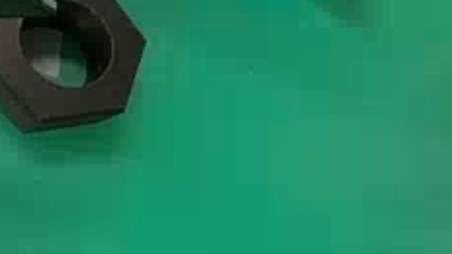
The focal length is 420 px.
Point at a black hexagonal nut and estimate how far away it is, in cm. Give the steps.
Pixel: (44, 106)
Endpoints: (1, 106), (123, 11)
Size in the image = √((123 − 1)² + (106 − 11)²) = 155 px
Actual size ≈ 8.9 cm
Depth = focal length × actual size ÷ size in the image = 420 × 8.9 ÷ 155 = 24.1 cm
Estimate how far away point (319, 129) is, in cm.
42.4
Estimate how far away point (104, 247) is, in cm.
28.7
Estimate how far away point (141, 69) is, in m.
0.317
